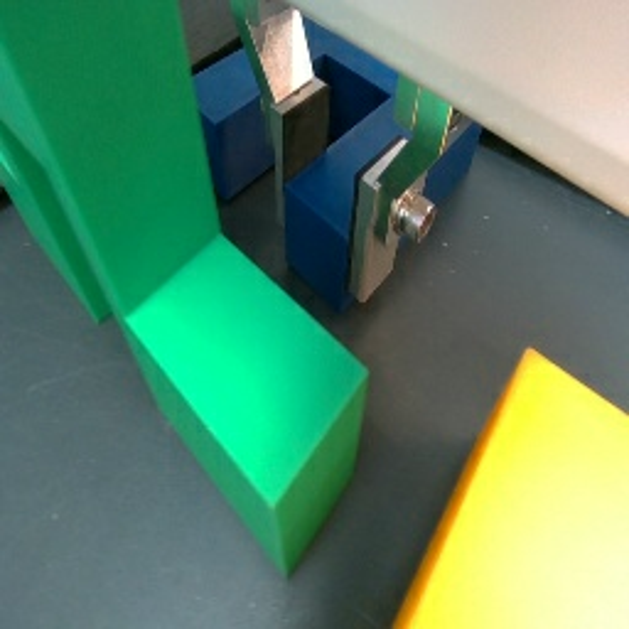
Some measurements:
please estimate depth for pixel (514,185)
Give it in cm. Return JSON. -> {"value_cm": 18.6}
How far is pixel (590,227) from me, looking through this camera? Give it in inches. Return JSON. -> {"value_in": 6.8}
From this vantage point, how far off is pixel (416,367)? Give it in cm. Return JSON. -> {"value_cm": 13.7}
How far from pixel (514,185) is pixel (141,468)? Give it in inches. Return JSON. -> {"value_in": 7.3}
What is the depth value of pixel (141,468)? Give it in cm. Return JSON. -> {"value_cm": 12.0}
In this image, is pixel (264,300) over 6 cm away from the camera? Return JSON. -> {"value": true}
